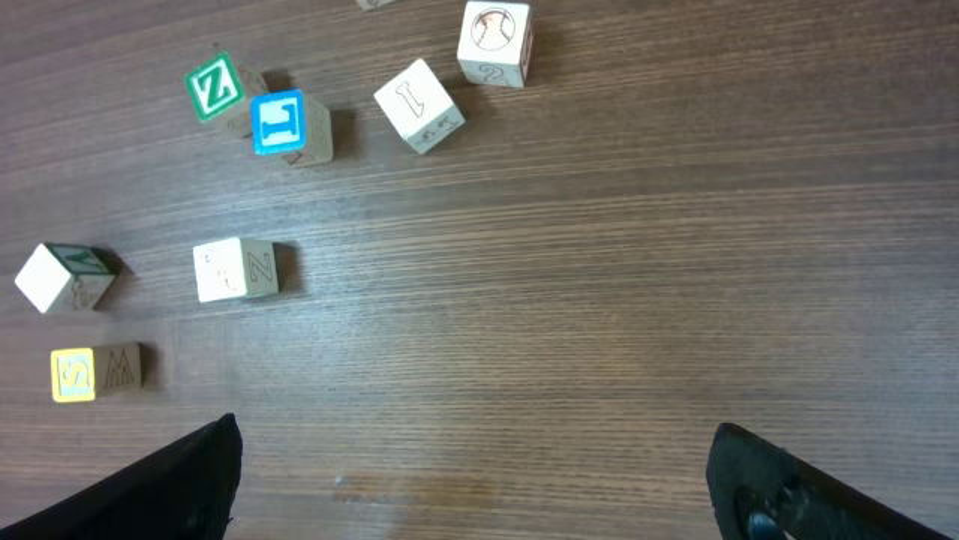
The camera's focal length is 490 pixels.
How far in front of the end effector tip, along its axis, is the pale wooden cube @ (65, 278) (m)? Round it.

~0.17 meters

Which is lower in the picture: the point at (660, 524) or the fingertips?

The point at (660, 524)

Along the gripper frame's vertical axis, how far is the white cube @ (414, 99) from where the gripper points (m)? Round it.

0.05 meters up

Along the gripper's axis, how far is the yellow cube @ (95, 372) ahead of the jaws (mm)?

~147 millimeters

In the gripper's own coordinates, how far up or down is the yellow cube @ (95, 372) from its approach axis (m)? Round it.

0.09 meters down

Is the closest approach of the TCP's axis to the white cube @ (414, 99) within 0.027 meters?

No

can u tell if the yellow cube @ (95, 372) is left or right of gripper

Left

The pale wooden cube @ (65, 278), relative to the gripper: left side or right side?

Left

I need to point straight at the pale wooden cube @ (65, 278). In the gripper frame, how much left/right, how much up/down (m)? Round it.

0.23 meters left, 0.05 meters down

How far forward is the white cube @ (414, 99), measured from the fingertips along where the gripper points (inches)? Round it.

~7 inches

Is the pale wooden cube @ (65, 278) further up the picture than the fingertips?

Yes

